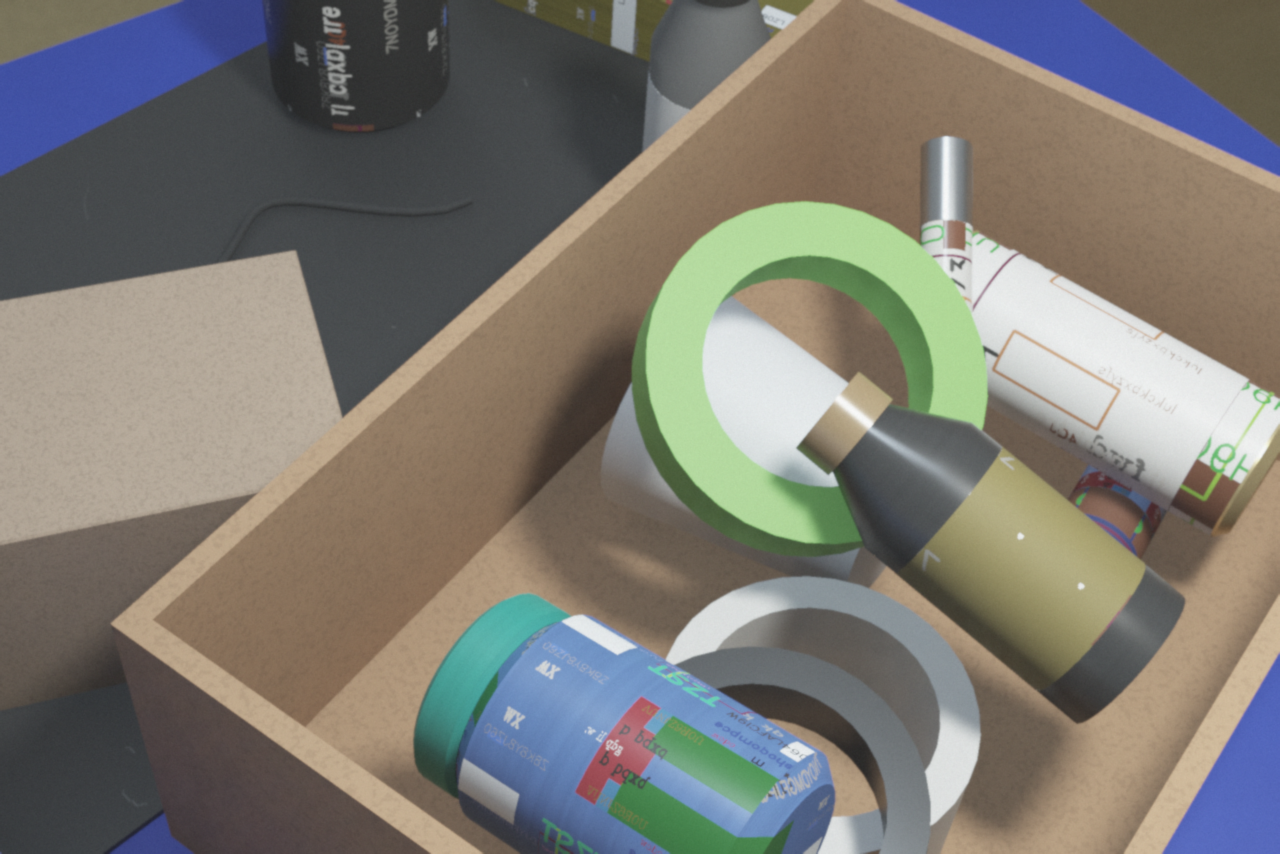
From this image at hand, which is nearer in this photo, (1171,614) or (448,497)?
(1171,614)

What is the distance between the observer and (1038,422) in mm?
644

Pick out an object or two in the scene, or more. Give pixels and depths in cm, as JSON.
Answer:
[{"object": "bottle", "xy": [995, 548], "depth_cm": 52.3}]

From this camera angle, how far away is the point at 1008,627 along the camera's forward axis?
52.8 cm

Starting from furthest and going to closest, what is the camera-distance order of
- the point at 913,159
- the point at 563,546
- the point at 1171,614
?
the point at 913,159, the point at 563,546, the point at 1171,614

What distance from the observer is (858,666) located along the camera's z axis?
0.61m

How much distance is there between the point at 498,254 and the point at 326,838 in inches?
12.88

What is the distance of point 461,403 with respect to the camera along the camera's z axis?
591 millimetres

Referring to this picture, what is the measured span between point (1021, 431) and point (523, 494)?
198mm

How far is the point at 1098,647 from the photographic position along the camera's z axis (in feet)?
1.71

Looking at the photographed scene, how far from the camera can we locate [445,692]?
0.49 metres

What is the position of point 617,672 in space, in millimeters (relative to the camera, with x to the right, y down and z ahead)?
(-6, 64, 480)

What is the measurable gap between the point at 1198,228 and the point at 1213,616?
0.463 feet

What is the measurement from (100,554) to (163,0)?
1.73 m

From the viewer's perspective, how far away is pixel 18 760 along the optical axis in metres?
0.60

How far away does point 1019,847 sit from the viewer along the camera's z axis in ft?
1.96

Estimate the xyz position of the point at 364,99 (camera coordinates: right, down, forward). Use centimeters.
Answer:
(-11.9, -14.1, 79.0)

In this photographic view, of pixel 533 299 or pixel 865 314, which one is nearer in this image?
pixel 533 299
